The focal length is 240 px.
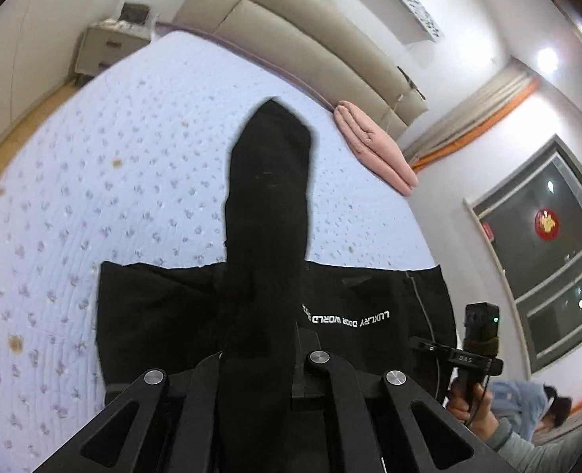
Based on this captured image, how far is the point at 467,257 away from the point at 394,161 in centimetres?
107.6

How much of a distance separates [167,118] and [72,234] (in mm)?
348

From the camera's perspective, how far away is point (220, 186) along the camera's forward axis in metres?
0.444

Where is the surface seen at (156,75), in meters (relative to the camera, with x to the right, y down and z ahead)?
(-0.380, -0.475, 0.512)

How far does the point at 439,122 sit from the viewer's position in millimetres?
1834

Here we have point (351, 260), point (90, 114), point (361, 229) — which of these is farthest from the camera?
point (361, 229)

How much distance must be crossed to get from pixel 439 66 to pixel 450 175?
1.007 metres

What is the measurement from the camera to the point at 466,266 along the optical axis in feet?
5.184

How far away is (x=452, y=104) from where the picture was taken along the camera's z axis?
167.9 centimetres

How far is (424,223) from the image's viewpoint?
77.73 inches

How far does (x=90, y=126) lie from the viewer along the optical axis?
0.299 metres

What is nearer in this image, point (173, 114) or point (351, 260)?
point (173, 114)

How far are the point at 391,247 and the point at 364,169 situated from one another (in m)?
0.508

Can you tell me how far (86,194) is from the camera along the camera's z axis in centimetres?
25.2

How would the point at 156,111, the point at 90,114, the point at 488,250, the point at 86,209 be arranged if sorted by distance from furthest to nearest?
1. the point at 488,250
2. the point at 156,111
3. the point at 90,114
4. the point at 86,209

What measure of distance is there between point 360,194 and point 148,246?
0.818m

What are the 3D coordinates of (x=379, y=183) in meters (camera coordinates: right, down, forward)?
(0.483, -0.292, 1.250)

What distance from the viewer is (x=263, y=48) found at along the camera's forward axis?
1085 millimetres

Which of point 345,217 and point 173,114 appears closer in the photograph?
point 173,114

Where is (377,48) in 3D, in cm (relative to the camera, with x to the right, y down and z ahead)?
(59.9, -127.3, 120.4)

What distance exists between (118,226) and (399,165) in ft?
4.599

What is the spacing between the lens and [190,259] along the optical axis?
32.7 centimetres
